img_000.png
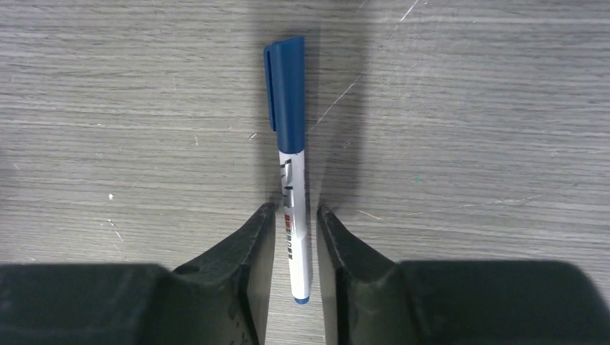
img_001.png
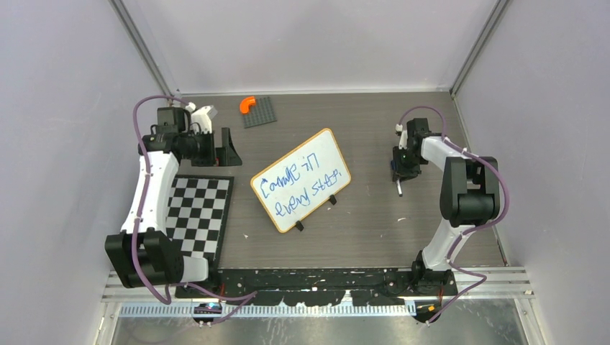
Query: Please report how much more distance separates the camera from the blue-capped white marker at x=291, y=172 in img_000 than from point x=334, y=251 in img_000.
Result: About 3.5cm
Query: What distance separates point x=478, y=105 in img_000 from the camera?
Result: About 11.4cm
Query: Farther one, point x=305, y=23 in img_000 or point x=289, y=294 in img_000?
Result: Point x=289, y=294 in img_000
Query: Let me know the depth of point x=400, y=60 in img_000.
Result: About 10.7cm
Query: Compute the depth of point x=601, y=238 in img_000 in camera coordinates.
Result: About 14.2cm
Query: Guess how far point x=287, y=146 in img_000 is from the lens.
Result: About 11.9cm
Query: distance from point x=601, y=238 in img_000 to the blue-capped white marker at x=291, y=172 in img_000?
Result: About 14.6cm
